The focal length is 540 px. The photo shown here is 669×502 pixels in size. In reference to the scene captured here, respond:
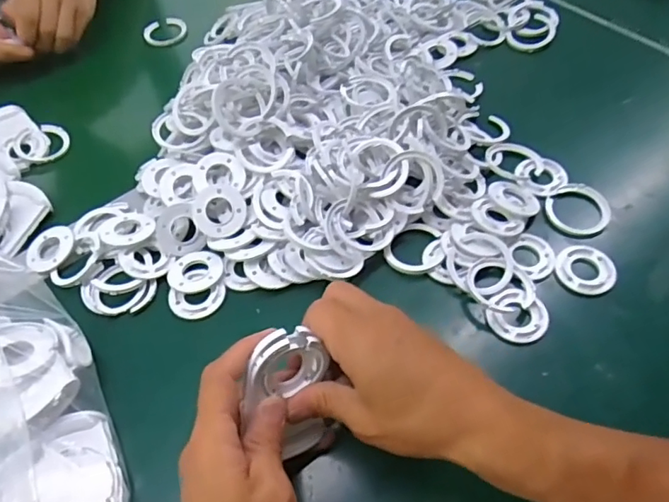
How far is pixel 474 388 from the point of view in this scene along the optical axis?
282 mm

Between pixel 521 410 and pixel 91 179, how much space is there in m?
0.708

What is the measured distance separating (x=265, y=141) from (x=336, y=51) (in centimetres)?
13.9

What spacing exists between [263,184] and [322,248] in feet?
0.272

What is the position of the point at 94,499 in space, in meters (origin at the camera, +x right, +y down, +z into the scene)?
(-0.147, 0.152, 0.329)

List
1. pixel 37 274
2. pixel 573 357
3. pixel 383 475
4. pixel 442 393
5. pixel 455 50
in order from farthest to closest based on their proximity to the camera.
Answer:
pixel 455 50, pixel 37 274, pixel 573 357, pixel 383 475, pixel 442 393

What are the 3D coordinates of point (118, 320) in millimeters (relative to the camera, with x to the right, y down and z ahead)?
(-171, 55, 424)

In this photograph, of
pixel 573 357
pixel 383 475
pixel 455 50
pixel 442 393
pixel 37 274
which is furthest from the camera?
pixel 455 50

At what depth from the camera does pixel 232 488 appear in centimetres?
26.7

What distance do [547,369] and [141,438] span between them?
0.994 feet

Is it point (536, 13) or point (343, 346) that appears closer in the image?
point (343, 346)

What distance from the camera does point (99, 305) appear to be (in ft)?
1.391

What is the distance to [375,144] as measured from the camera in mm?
448

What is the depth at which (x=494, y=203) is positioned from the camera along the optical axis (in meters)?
0.450

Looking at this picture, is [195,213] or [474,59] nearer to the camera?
[195,213]

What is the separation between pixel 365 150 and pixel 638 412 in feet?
0.923

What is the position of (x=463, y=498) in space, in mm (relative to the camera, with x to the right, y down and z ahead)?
(79, 151, 329)

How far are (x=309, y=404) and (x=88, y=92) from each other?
24.96 inches

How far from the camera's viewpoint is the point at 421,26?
607mm

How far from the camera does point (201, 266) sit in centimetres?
43.8

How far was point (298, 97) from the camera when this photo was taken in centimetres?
50.0

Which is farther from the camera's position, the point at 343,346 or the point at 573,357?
the point at 573,357

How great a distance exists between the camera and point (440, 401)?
0.882 ft
